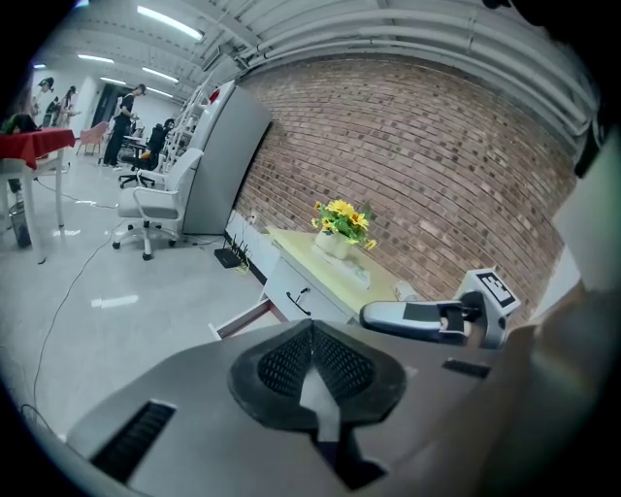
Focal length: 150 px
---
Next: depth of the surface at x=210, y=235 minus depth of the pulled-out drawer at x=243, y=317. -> 96.8cm
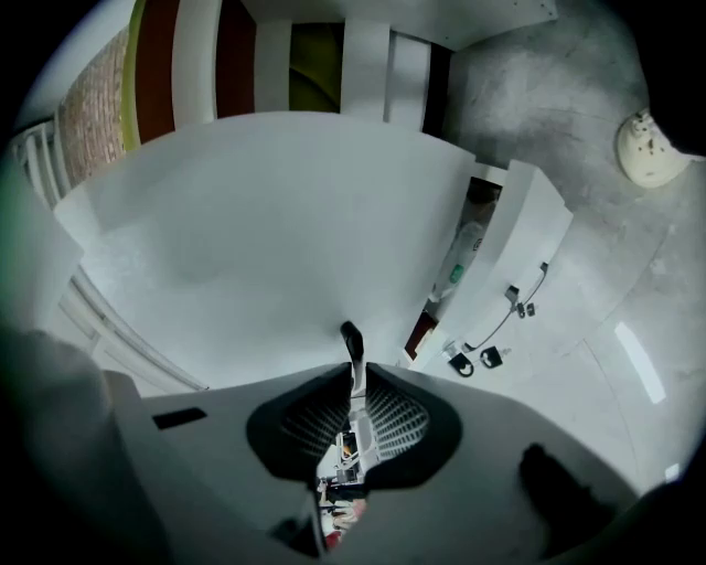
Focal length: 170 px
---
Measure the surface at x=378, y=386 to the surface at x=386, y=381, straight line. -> 1.1cm
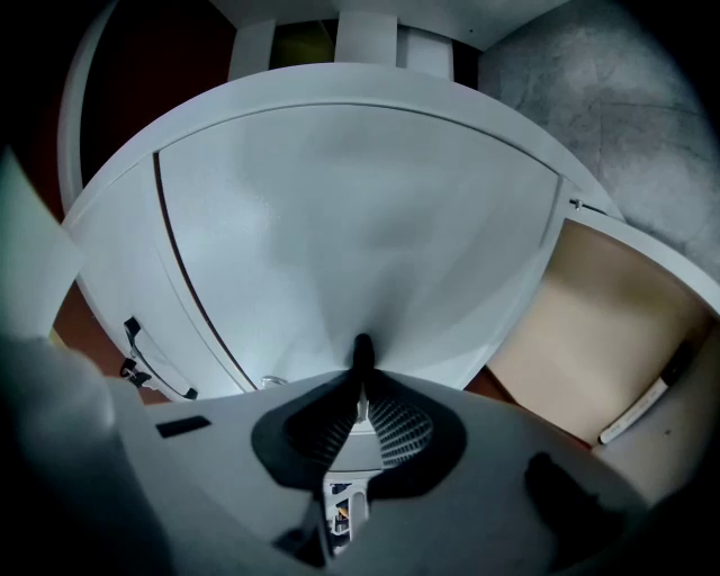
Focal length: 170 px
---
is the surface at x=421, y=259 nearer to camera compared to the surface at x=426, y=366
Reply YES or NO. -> YES
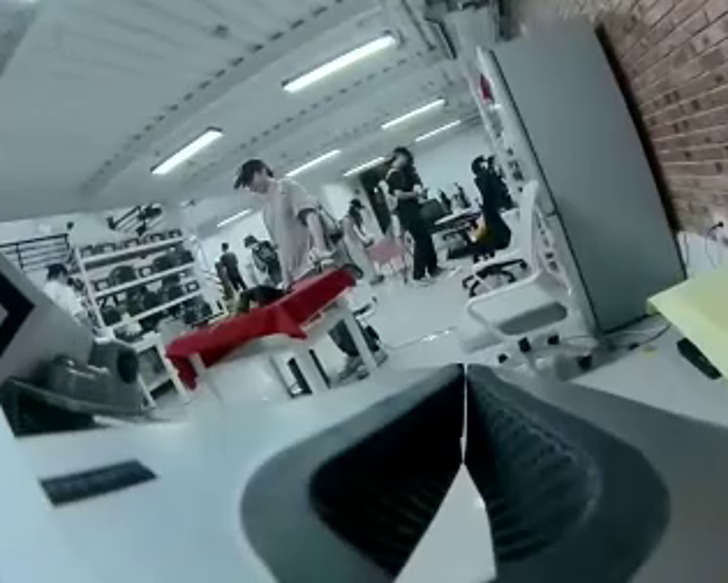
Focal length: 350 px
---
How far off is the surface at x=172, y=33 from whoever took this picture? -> 225.3cm
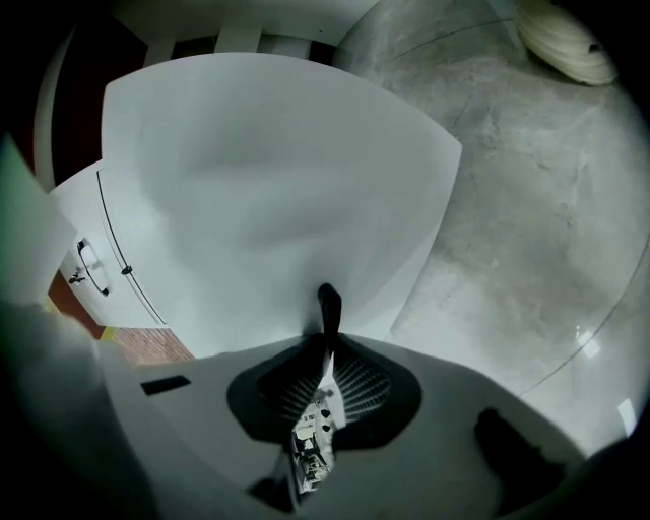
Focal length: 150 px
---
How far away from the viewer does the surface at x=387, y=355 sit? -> 6.9cm
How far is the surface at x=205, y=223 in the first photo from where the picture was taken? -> 137.5cm
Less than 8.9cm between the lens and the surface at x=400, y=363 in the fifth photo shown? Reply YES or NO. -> YES
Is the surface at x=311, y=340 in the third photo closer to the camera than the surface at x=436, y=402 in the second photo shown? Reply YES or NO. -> NO
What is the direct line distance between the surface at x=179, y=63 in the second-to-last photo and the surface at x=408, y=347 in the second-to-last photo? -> 312.0cm
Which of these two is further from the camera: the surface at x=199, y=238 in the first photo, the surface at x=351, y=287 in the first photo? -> The surface at x=199, y=238 in the first photo
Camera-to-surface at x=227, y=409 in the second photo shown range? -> 4.3cm
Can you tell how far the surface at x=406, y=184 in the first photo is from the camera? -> 73.7cm
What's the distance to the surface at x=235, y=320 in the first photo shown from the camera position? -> 50.1cm
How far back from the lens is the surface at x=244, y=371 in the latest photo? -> 5.2cm
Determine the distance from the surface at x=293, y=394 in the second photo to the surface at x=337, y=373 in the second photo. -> 3.2cm
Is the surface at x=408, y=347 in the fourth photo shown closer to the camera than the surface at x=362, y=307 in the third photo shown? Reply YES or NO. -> NO
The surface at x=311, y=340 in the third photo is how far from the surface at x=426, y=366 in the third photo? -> 7.7cm
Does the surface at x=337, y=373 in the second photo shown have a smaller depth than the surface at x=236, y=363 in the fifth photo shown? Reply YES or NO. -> NO
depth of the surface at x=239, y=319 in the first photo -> 52.0cm
